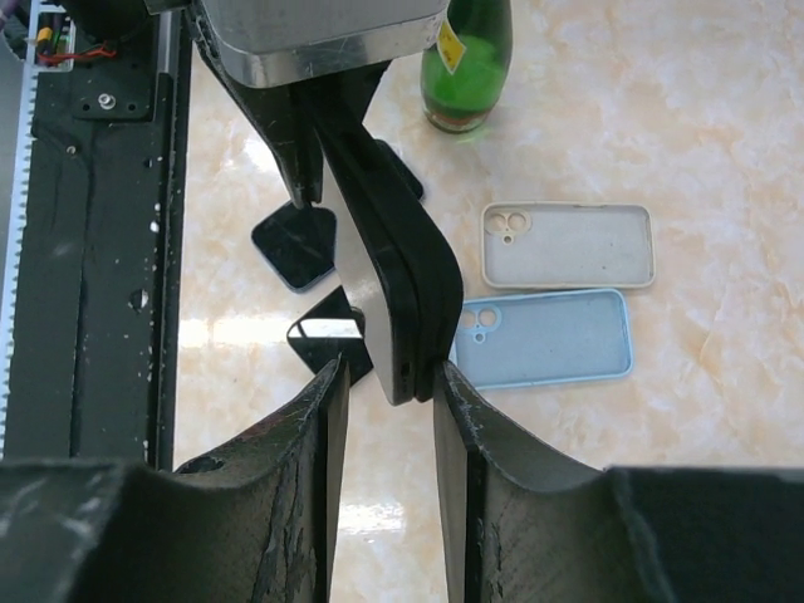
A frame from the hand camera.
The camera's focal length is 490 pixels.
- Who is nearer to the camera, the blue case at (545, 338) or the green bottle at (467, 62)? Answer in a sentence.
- Checking the blue case at (545, 338) against the green bottle at (467, 62), the one with less depth is the green bottle.
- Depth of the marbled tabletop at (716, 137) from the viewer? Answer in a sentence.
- The distance between the lens and the marbled tabletop at (716, 137) is 44.9 centimeters.
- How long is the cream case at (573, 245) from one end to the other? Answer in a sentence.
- At its longest, the cream case at (573, 245) measures roughly 15.2 centimeters.
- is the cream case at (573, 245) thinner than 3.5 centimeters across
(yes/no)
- no
